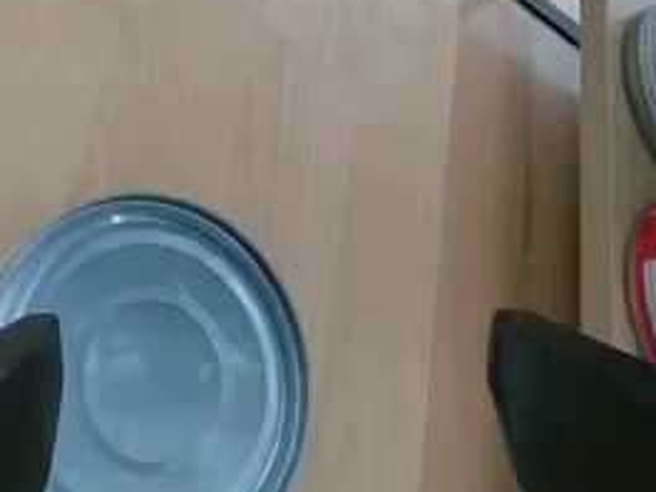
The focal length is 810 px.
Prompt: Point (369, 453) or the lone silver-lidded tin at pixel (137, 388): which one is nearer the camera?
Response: The lone silver-lidded tin at pixel (137, 388) is nearer.

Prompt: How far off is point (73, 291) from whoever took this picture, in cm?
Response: About 17.0 cm from the camera.

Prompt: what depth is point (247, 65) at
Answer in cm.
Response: 25.8 cm.

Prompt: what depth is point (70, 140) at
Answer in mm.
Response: Estimated at 210 mm.

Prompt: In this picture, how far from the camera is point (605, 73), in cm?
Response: 32.3 cm, roughly.

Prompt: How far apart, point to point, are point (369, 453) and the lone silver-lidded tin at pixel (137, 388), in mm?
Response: Looks like 105 mm.

